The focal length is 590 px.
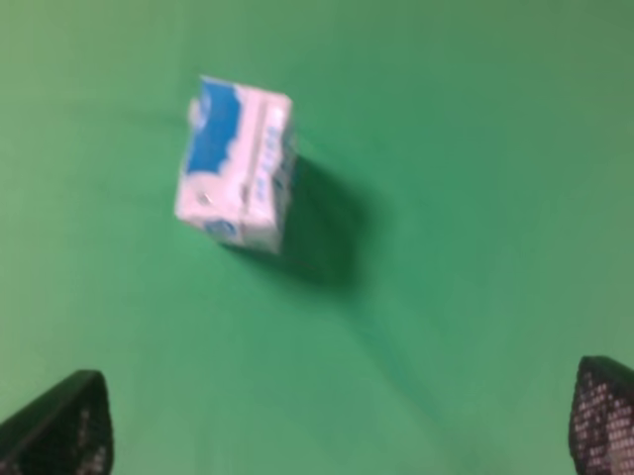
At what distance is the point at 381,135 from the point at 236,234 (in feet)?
0.418

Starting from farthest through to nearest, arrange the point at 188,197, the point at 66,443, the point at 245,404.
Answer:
the point at 245,404 > the point at 188,197 > the point at 66,443

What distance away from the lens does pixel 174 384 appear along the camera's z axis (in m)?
0.347

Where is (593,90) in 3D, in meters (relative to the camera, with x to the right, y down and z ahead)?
(0.175, -0.095, 0.378)

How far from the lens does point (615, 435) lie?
10.6cm

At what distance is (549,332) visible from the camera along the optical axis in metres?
0.358

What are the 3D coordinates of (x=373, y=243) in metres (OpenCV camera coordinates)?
(0.036, 0.002, 0.361)

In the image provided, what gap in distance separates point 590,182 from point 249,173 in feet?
0.750

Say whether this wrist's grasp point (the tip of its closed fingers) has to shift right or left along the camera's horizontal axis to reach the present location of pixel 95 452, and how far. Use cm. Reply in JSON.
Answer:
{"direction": "left", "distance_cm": 4.4}

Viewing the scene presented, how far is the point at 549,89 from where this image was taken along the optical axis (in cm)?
37.7

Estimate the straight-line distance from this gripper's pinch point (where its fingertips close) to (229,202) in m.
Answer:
0.149

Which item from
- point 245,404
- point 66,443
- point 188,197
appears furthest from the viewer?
point 245,404

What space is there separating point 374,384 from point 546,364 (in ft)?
0.336

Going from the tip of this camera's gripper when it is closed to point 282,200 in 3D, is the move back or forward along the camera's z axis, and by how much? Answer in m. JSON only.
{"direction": "forward", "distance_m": 0.196}

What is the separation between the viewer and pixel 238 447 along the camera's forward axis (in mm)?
344

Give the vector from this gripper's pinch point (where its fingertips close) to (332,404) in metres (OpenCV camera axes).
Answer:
(0.005, 0.064, 0.229)

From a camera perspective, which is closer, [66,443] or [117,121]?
[66,443]

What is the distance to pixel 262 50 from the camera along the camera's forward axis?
0.372 m

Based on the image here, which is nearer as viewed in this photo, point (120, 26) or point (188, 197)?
point (188, 197)

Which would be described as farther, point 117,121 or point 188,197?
point 117,121

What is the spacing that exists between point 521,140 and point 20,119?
12.00 inches

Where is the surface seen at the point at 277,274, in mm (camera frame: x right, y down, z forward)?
(-22, 20, 356)

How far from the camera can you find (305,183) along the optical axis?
36.4 centimetres

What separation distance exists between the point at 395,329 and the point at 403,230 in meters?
0.060

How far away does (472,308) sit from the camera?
14.10 inches

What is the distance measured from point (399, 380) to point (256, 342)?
0.087 meters

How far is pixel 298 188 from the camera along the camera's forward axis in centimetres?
36.3
